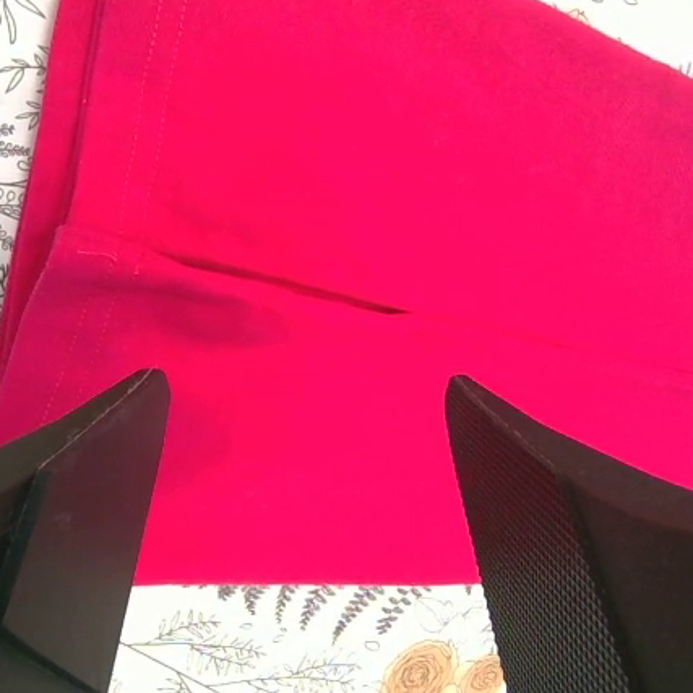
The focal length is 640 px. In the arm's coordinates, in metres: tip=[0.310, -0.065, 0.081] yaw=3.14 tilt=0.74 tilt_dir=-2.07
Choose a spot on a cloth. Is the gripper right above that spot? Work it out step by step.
Cloth: pixel (314, 190)
Going straight down, the gripper lands at: (231, 325)
Gap right in the picture: about 0.029 m
Gap up in the picture: about 0.041 m
Picture right, in the arm's axes = (cos(yaw), sin(yaw)) = (cos(3.14), sin(3.14)) = (-1.000, 0.002)
Picture up, in the arm's axes = (-sin(yaw), cos(yaw)) = (-0.002, -1.000)
Move = gap right * picture right + gap up * picture up = 0.029 * (-1.000, 0.002) + 0.041 * (-0.002, -1.000) = (-0.029, -0.041) m
Goal = tip + move = (0.310, -0.065) + (-0.029, -0.041) = (0.281, -0.106) m
Length of the move = sqrt((-0.029)^2 + (-0.041)^2) = 0.050 m
Lined up (within 0.02 m)? 0.050 >= 0.02, so no
